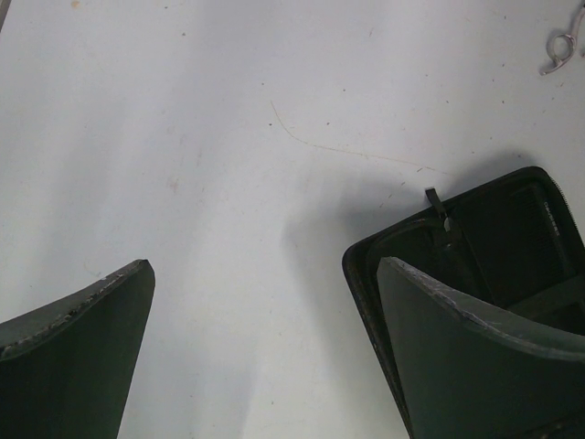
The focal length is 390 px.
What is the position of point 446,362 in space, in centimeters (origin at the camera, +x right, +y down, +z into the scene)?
(3.7, 3.5, 9.7)

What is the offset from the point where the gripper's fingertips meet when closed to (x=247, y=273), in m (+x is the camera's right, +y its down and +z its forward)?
(-0.026, 0.025, 0.169)

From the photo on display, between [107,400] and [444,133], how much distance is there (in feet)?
1.08

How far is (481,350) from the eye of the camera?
8.1 centimetres

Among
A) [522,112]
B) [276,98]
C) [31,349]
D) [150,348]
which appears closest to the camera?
[31,349]

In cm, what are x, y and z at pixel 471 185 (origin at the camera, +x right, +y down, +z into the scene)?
(15.4, -3.0, 34.9)

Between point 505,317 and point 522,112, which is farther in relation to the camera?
point 522,112

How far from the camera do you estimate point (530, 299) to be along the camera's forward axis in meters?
0.34

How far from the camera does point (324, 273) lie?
32.6cm

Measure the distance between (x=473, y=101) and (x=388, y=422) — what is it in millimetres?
284

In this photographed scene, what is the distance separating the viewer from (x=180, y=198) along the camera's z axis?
1.036 feet

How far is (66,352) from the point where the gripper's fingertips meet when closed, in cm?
7.7

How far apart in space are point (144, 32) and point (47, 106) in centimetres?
10.1

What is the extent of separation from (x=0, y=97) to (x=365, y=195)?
1.017ft

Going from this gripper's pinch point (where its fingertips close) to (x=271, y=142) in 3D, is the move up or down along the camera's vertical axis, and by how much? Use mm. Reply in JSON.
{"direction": "up", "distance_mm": 84}

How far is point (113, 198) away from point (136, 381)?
0.15 meters

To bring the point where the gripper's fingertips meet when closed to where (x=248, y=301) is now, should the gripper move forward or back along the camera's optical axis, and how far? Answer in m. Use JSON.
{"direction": "forward", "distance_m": 0.167}

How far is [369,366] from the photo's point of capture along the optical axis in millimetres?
325

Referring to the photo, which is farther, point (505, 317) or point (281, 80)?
point (281, 80)

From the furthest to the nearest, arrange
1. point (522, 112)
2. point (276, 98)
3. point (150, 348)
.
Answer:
point (522, 112)
point (276, 98)
point (150, 348)

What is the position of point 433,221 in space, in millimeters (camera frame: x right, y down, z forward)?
(114, 2, 326)

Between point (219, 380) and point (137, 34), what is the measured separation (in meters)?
0.29

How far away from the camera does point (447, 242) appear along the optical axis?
33.0 cm

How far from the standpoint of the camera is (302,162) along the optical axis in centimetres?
33.1

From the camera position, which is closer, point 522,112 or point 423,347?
point 423,347

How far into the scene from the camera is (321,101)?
1.109 feet

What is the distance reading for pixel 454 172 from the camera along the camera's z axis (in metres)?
0.35
